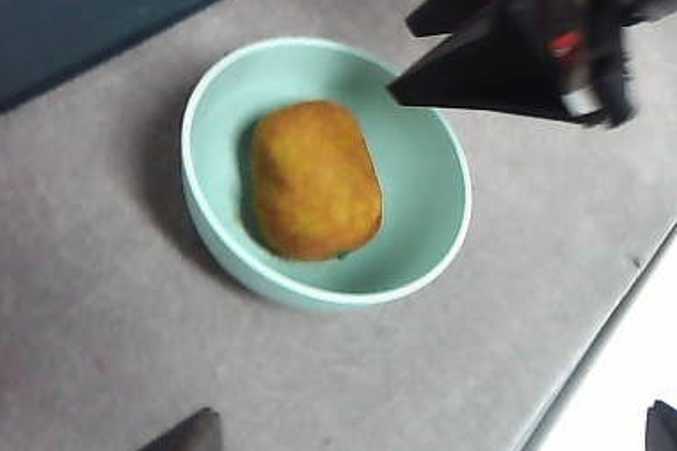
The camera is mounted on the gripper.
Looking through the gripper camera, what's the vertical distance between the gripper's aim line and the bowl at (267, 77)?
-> 1.3 cm up
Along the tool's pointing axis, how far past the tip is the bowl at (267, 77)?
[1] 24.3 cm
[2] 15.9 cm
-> [1] 24.3 cm
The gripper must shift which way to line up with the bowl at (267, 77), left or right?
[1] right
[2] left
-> [2] left
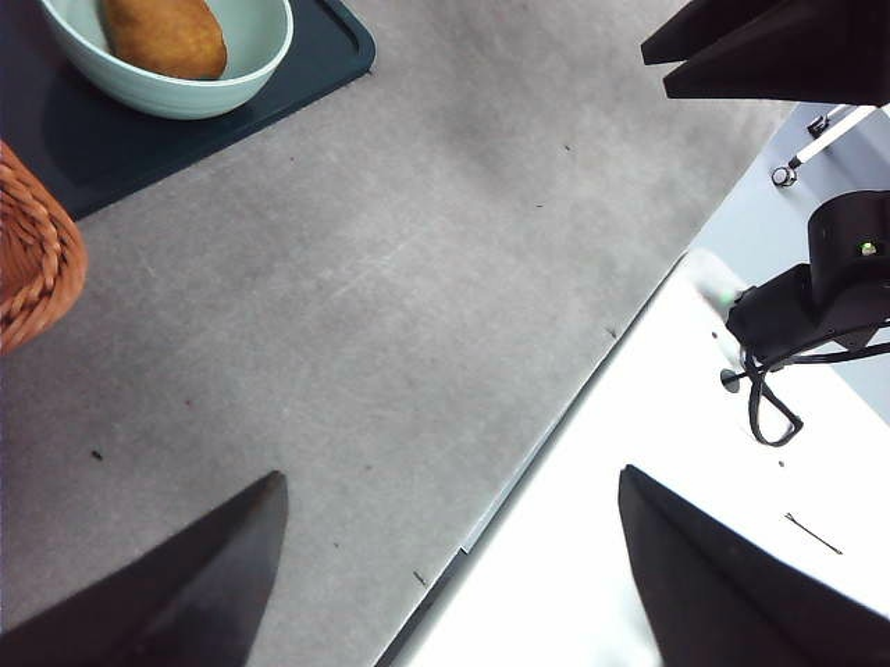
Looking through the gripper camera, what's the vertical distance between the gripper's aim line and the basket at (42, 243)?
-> 1.9 cm up
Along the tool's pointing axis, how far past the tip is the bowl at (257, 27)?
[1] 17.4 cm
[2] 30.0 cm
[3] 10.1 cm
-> [2] 30.0 cm
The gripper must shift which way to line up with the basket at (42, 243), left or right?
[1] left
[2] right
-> [1] left
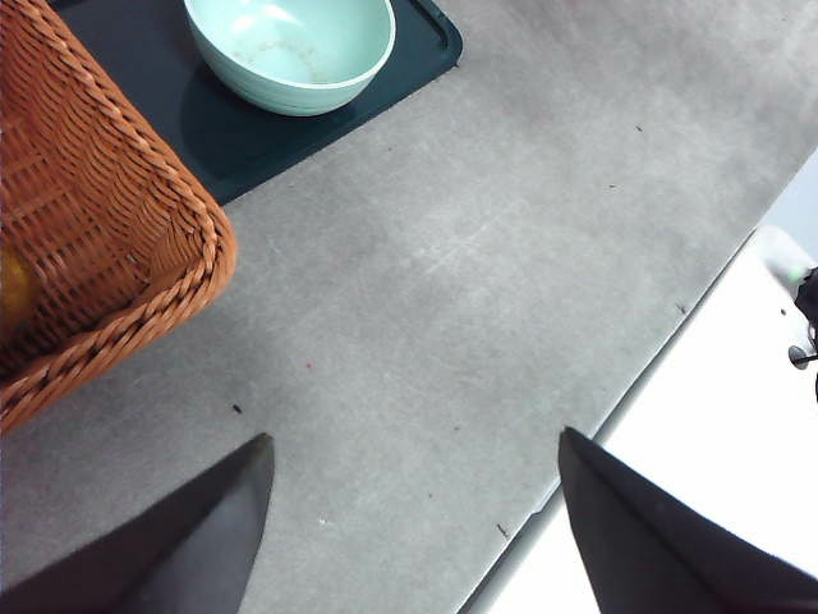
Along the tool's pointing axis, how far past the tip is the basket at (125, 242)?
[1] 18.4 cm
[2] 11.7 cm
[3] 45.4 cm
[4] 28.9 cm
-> [1] 18.4 cm
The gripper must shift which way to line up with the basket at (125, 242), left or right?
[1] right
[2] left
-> [2] left
